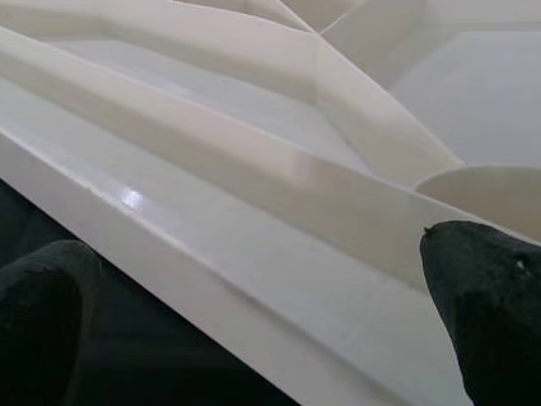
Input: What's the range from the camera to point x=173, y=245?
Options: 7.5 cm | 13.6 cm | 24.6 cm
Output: 13.6 cm
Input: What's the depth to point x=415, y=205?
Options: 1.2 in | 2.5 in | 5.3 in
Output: 5.3 in
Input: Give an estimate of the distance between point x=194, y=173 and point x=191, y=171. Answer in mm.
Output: 2 mm.
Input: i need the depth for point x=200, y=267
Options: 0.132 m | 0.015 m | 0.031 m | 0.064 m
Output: 0.132 m
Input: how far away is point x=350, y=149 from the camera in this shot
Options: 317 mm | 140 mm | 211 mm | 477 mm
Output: 211 mm
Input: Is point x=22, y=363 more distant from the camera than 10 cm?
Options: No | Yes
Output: No
